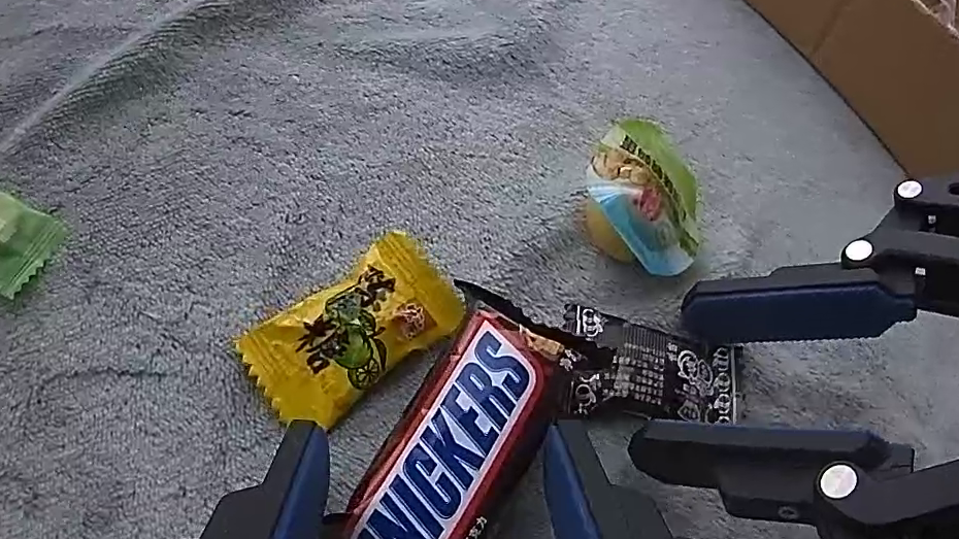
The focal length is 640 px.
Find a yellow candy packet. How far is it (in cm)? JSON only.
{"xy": [317, 354], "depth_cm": 13.0}
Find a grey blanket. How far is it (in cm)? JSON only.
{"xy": [283, 33], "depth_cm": 18.5}
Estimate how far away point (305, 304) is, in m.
0.135
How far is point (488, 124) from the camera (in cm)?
17.9
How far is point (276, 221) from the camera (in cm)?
15.1
